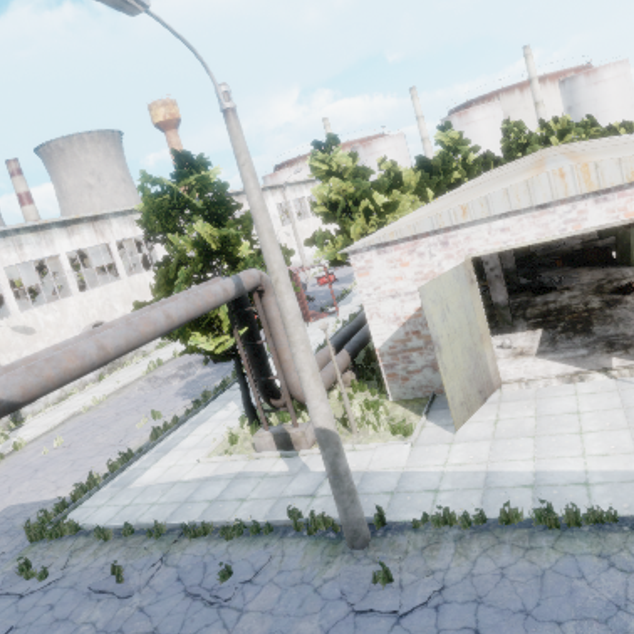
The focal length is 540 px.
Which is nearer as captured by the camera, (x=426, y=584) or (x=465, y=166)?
(x=426, y=584)

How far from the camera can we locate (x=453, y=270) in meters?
14.2

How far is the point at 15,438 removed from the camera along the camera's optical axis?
86.5 ft

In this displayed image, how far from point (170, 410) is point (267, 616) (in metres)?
14.7

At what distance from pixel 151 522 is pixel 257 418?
16.1 ft

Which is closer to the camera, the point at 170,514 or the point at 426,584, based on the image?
the point at 426,584

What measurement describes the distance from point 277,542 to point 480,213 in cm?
950

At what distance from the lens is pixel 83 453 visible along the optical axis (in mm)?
21325

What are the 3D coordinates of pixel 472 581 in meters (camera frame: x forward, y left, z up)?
(9.04, -2.56, -4.29)

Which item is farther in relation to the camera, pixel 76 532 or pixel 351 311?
pixel 351 311

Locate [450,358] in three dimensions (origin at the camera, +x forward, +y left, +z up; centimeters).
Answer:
(1378, -346, -102)

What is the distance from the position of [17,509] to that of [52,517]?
2625 mm

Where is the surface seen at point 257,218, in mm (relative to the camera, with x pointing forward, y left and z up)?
(9488, 1041, 1769)

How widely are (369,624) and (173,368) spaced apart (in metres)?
24.1

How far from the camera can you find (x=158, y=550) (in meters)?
12.9

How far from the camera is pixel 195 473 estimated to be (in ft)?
53.9

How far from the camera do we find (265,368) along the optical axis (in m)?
16.4

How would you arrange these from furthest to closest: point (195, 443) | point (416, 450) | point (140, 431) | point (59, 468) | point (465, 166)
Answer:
1. point (465, 166)
2. point (140, 431)
3. point (59, 468)
4. point (195, 443)
5. point (416, 450)

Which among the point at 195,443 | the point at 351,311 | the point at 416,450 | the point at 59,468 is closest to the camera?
the point at 416,450

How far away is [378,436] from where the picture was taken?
15.1 metres

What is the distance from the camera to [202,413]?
2174cm

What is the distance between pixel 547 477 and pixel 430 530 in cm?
269

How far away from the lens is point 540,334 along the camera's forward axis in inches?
732
